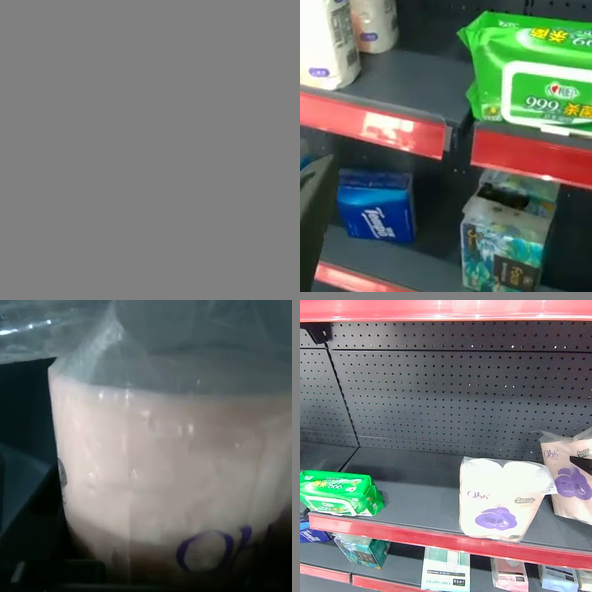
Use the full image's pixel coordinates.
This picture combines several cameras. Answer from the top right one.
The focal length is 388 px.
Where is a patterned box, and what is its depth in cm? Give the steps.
Pixel: (509, 247)
Endpoints: (461, 227), (543, 246)
Apparent size = sqrt((543 - 461)^2 + (246 - 227)^2) = 84 px
Real size ≈ 12.9 cm
Depth = focal length * real size / apparent size = 388 * 12.9 / 84 = 59.6 cm
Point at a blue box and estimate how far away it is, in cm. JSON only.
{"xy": [373, 204], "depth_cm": 73.1}
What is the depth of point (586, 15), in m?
0.588
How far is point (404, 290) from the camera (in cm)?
72.3
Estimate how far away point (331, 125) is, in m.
0.471
